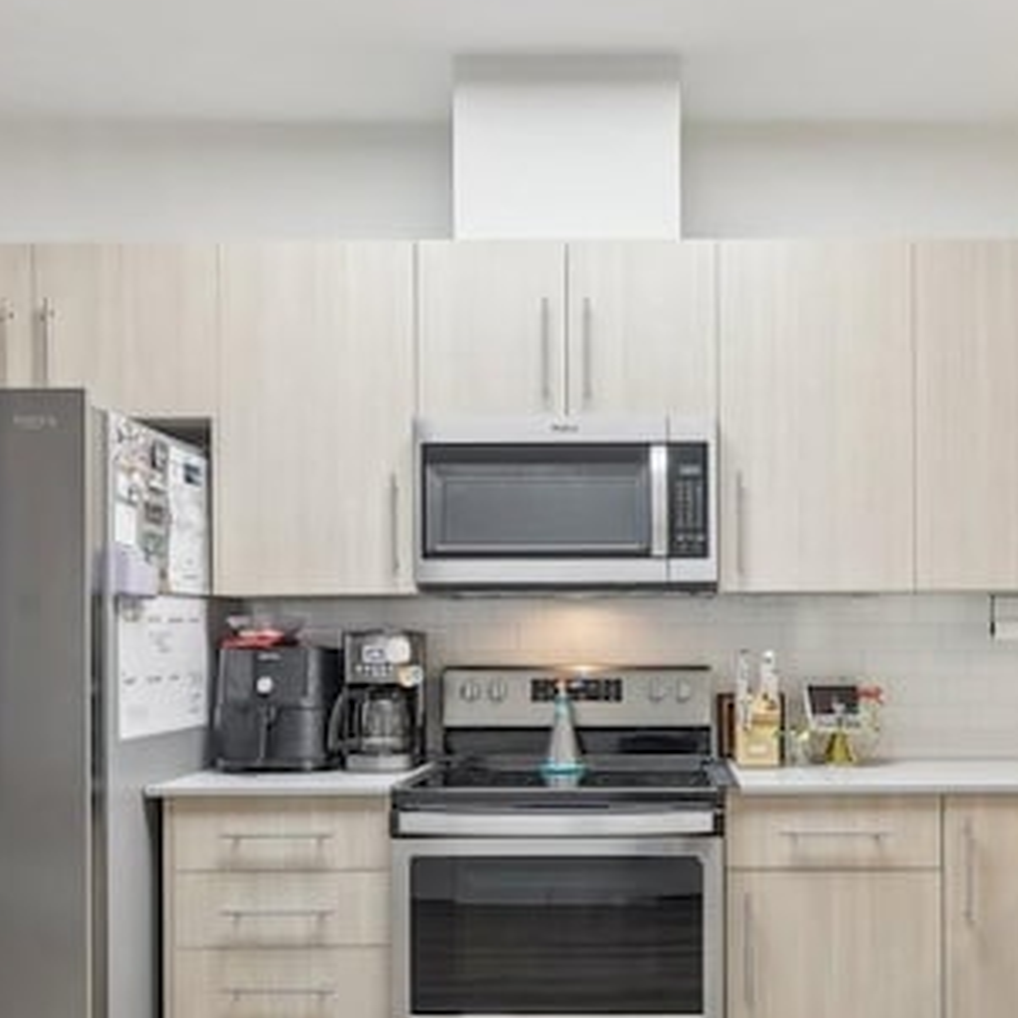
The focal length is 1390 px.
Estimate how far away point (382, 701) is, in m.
3.45
